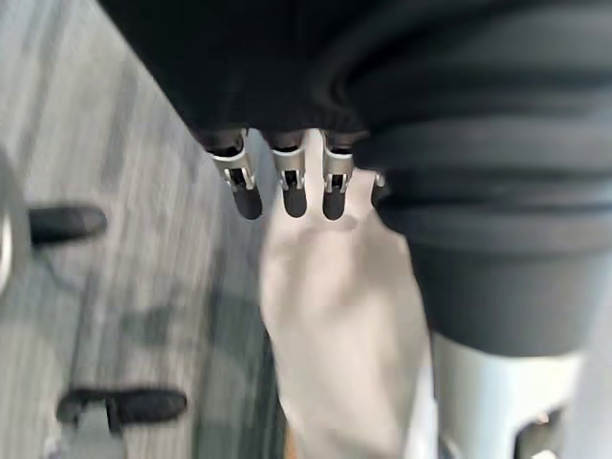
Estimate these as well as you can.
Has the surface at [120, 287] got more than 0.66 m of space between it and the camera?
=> no
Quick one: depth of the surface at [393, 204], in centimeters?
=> about 7.3 cm
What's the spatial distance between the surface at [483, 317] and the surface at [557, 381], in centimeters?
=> about 3.7 cm
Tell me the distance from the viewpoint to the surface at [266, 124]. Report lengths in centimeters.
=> about 8.3 cm
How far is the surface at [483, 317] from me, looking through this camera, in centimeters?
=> about 7.5 cm
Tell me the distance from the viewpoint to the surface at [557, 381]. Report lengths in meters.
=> about 0.085 m
